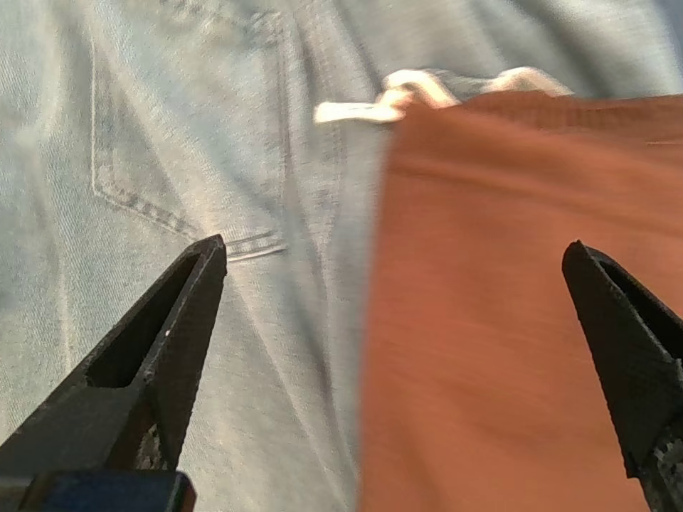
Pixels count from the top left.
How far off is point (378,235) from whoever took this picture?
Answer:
I'd estimate 23.0 centimetres.
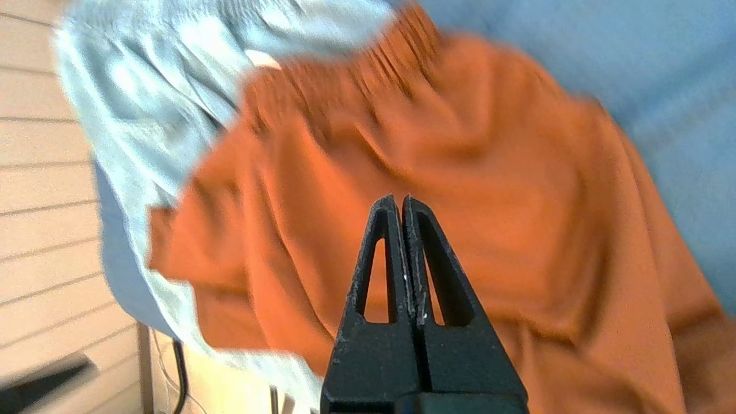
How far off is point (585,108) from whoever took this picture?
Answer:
I'd estimate 23.0 centimetres.
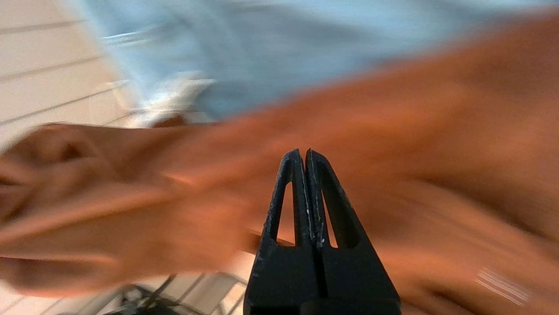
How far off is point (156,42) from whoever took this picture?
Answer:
I'd estimate 28.7 centimetres.
